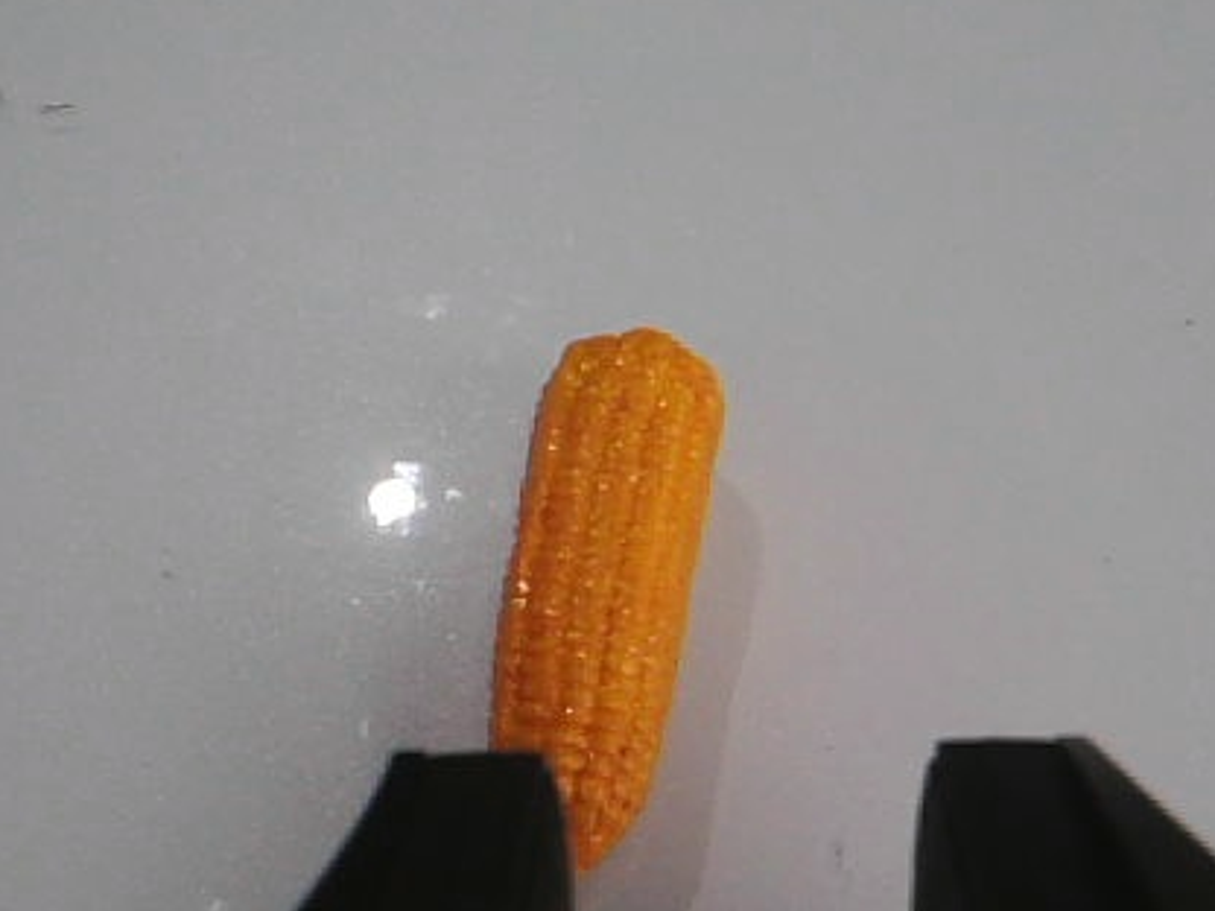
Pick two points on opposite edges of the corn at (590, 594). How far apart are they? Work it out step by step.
Real span ≈ 4.1 cm
Edge pixels: (510, 580), (688, 612)
Span in pixels = √((688 − 510)² + (612 − 580)²) = 181 px
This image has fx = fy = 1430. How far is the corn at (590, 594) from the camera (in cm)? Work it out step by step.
Distance from the camera = focal length × real span / span in pixels = 1430 × 4.1 / 181 = 32.4 cm
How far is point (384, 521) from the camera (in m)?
0.376
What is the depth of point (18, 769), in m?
0.339
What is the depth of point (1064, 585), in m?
0.368
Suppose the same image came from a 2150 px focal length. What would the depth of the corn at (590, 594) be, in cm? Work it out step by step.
Distance from the camera = focal length × real span / span in pixels = 2150 × 4.1 / 181 = 48.7 cm
